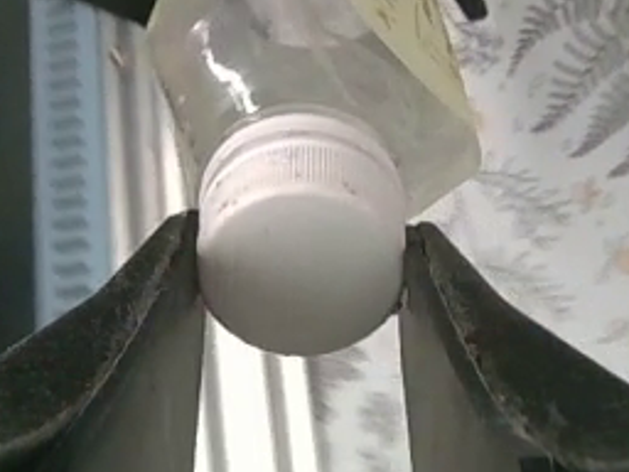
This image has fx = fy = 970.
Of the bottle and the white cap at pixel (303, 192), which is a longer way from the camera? The bottle.
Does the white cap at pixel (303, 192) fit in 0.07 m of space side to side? Yes.
